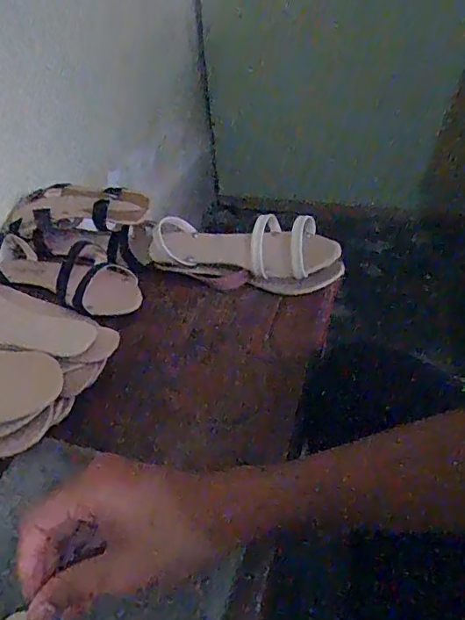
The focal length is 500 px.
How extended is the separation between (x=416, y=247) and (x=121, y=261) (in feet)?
1.162

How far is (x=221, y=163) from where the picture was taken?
1.112m

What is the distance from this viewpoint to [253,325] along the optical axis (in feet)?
1.868

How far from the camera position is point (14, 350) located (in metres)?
0.502

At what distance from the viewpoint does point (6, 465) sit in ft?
1.429

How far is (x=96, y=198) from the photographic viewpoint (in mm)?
627

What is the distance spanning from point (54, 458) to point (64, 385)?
0.069 metres

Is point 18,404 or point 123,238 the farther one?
point 123,238

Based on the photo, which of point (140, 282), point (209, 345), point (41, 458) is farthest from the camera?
point (140, 282)

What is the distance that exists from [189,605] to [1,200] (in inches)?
22.15

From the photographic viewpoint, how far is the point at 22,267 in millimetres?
662

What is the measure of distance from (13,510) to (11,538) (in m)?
0.024

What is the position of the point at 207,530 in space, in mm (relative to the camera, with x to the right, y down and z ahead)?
(-20, 174, 394)

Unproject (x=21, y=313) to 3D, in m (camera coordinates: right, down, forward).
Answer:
(-0.243, 0.005, 0.574)

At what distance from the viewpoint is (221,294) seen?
60.6cm

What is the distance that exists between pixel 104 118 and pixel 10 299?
42.3 centimetres

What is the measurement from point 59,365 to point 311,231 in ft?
1.048

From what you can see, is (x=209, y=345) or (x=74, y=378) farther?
(x=209, y=345)

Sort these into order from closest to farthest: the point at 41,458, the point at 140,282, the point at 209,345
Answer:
the point at 41,458 → the point at 209,345 → the point at 140,282

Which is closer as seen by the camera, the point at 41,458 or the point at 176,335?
the point at 41,458

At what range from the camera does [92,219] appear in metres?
0.620

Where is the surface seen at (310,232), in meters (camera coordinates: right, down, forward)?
(0.092, -0.092, 0.592)

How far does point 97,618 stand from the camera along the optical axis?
1.097 feet
